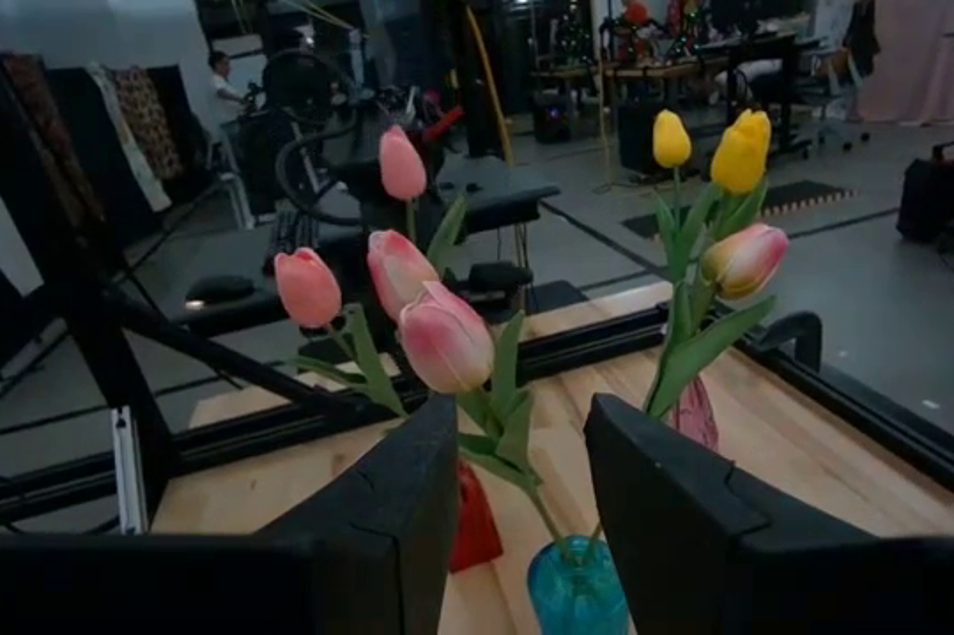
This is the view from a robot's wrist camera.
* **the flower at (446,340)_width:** 4.1cm.
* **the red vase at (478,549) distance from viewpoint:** 48.9cm.
